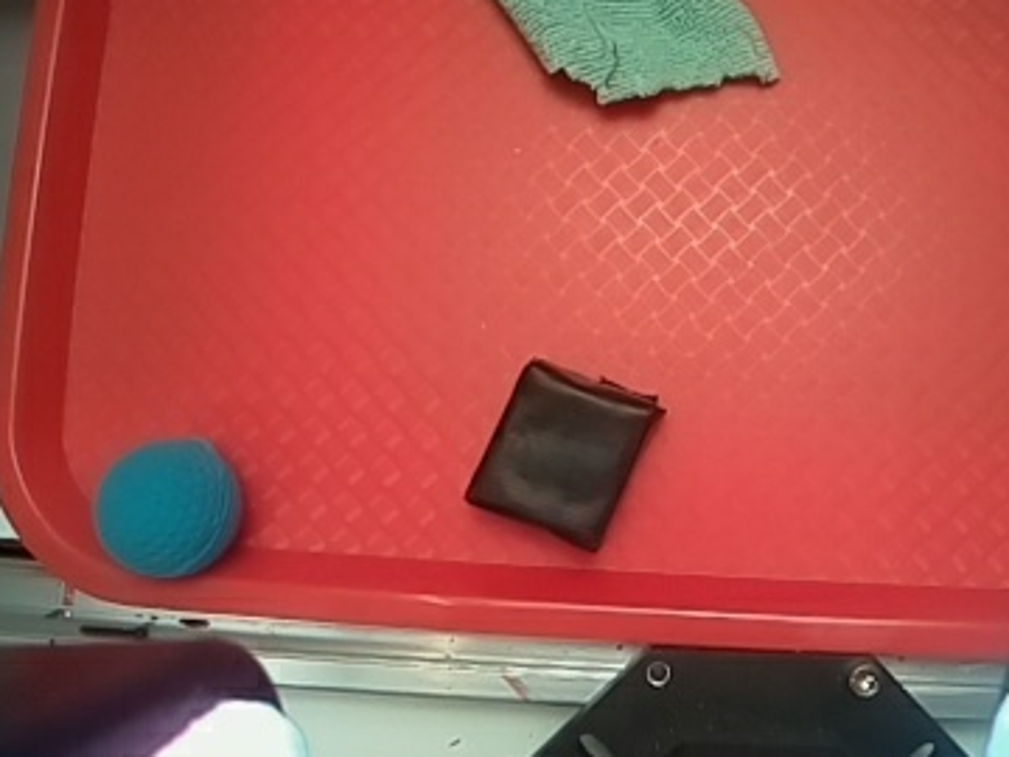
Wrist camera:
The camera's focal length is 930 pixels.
A tight bounding box around the block at (x=561, y=458) must grow to also include the ball. Which side edge has to be pushed outward, the right or left one?
=> left
After exchanging the two side halves of this picture, would the left half contain the ball?
=> no
